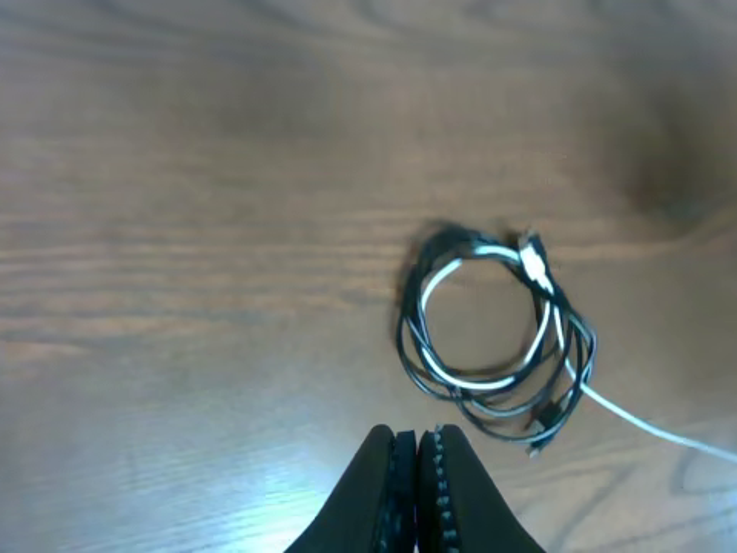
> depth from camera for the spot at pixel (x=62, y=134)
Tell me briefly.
Estimated at 34.5cm.
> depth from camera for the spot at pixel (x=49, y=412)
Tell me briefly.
Estimated at 32.4cm.
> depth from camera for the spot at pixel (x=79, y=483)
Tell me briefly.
Estimated at 32.3cm.
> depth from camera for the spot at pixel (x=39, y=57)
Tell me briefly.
Estimated at 34.7cm.
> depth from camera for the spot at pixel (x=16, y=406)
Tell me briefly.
Estimated at 32.0cm.
